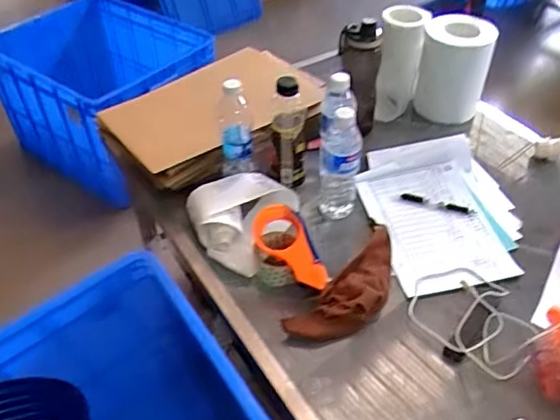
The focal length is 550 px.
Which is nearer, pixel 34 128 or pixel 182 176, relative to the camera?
pixel 182 176

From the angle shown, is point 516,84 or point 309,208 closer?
point 309,208

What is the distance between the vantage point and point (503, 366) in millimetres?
781

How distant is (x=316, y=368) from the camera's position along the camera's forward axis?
0.811 meters

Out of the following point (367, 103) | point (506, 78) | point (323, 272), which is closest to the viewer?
point (323, 272)

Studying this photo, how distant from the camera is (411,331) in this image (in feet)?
2.723

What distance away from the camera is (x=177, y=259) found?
134.7 cm

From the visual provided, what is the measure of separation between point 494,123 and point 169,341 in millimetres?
1211

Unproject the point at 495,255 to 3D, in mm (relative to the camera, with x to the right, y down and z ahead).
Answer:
(364, 78, 932)

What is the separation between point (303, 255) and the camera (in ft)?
2.786

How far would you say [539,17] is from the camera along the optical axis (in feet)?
8.081

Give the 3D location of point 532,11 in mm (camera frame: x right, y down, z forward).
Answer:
(1126, -886, 2459)

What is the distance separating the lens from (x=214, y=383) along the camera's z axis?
113.8cm

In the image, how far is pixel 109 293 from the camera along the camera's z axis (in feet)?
3.065

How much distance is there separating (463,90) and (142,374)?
89.5 cm

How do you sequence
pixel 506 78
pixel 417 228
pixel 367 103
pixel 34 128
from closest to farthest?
pixel 417 228 < pixel 367 103 < pixel 34 128 < pixel 506 78

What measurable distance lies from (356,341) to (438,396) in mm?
137

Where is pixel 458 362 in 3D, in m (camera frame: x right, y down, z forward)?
(0.257, 0.219, 0.794)

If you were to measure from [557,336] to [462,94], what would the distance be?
24.54 inches

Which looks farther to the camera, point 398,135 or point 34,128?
point 34,128

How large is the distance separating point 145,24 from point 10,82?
0.469 meters

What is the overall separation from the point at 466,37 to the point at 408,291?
0.558 m

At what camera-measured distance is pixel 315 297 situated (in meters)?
0.873
